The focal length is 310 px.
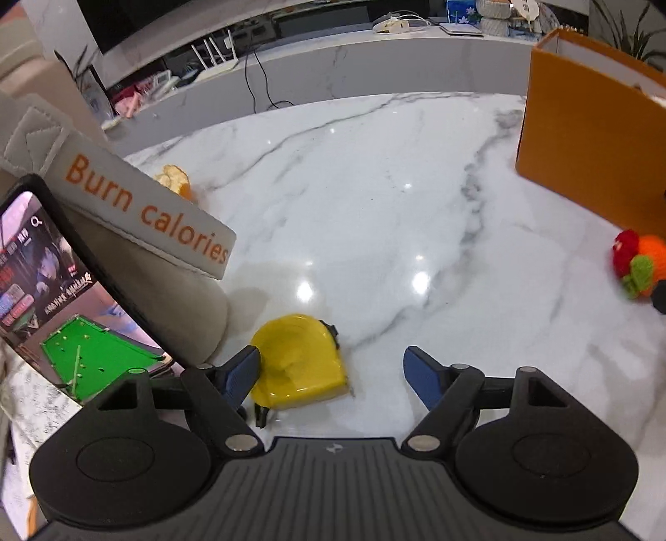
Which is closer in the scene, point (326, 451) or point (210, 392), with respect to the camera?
point (326, 451)

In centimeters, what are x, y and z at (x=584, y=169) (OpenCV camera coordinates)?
(19.5, -8.5, 17.2)

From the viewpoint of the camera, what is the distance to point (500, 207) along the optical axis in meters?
0.213

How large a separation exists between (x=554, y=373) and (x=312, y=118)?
364 mm

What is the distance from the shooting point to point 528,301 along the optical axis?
6.60 inches

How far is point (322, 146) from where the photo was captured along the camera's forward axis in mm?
305

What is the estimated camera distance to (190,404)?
0.264ft

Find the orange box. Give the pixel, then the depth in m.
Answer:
(583, 146), 0.160 m

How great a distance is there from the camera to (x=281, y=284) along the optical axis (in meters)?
0.214

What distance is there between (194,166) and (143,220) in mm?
289

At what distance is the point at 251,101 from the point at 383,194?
3.866 ft

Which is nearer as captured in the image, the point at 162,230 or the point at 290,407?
the point at 162,230

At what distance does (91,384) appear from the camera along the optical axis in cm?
10.6

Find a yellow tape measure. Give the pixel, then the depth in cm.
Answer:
[301, 362], 15.8 cm

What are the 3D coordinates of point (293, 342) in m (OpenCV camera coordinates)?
(-0.022, 0.034, 0.166)

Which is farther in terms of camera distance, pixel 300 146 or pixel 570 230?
pixel 300 146

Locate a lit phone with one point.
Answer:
(63, 300)

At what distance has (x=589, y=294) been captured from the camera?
0.516ft

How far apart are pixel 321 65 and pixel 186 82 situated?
0.636 m

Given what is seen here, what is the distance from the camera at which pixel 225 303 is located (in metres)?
0.207
